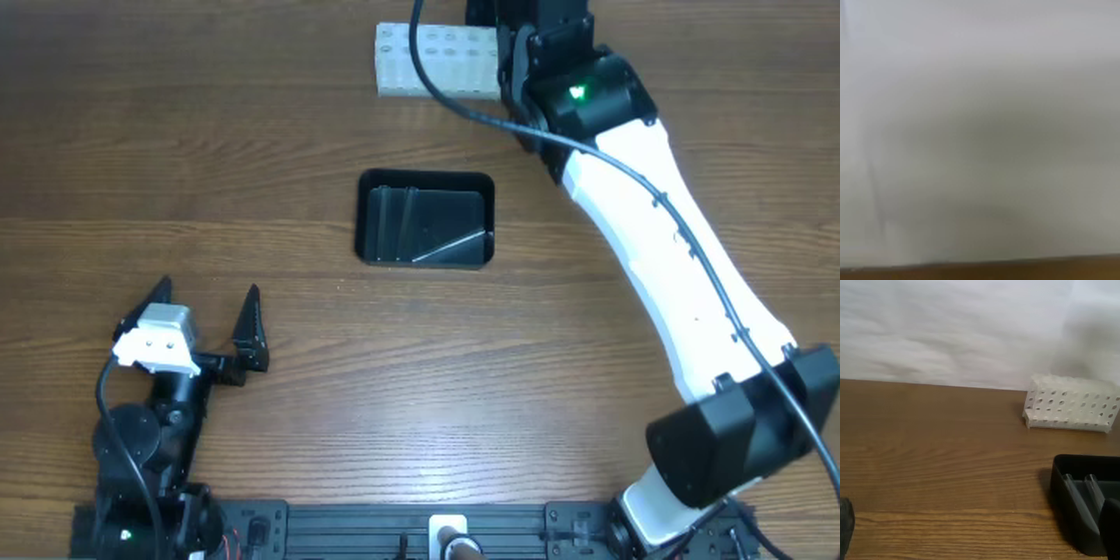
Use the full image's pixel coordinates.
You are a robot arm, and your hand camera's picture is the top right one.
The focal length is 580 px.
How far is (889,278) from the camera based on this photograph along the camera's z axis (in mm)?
492

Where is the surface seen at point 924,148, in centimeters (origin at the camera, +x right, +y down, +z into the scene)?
(-3.9, 0.6, 39.9)

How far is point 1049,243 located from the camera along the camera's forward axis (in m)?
0.49

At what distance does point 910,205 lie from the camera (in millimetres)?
444

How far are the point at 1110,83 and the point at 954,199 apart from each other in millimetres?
147

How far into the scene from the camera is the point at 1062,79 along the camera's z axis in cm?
36.1

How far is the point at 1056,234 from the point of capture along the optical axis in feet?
1.59

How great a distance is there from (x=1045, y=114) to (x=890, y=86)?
10.3 centimetres

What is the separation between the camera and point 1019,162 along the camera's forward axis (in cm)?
41.6

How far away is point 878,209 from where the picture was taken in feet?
1.46

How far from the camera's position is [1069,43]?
0.34 m

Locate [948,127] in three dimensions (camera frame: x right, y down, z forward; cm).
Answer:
(-2.2, -0.8, 38.6)

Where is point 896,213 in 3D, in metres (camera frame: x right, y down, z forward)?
(-0.066, 0.057, 0.448)

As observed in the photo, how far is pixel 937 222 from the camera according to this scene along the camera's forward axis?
461 mm
